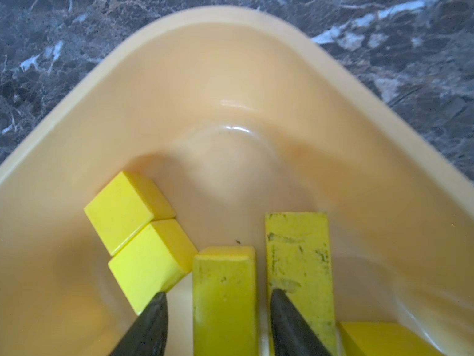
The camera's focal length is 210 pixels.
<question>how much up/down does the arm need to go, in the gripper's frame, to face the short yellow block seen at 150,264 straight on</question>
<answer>11 millimeters up</answer>
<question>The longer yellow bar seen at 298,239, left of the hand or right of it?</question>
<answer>right</answer>
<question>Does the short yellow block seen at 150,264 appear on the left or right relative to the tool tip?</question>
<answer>left</answer>
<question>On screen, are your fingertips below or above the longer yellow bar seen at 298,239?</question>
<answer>below</answer>
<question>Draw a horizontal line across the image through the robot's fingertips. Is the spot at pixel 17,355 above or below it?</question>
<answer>below</answer>
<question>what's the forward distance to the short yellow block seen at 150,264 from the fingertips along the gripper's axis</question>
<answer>approximately 9 millimeters</answer>
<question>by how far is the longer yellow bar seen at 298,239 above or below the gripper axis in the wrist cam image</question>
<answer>19 millimeters up</answer>
